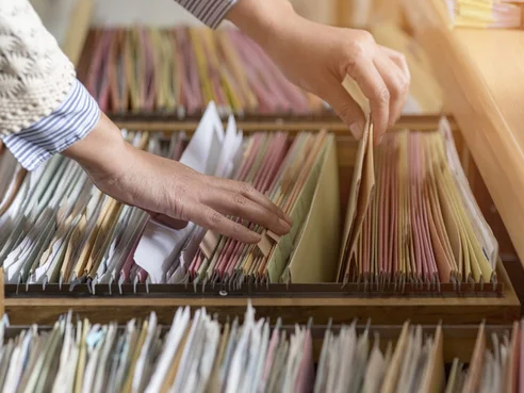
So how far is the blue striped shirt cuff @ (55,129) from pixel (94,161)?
Approximately 2.0 in.
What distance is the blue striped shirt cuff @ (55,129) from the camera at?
Approximately 42.4 in.
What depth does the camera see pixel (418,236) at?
Approximately 45.0 in.
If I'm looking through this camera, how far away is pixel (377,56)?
Approximately 48.2 in.
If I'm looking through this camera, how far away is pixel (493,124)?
Approximately 47.0 in.
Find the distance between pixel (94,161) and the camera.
Approximately 43.6 in.
